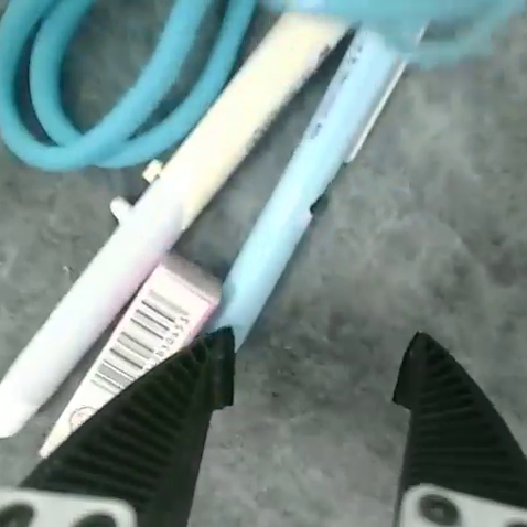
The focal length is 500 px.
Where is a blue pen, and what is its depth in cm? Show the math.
Position in the image: (294, 187)
Endpoints: (231, 327), (383, 44)
Size in the image = sqrt((383 - 231)**2 + (327 - 44)**2) = 321 px
True size ~ 7.2 cm
Depth = focal length * true size / size in the image = 500 * 7.2 / 321 = 11.2 cm
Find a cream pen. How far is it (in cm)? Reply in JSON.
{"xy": [168, 199], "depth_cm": 10.8}
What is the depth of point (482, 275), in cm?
12.5
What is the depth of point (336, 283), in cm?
12.5
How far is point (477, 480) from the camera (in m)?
0.08
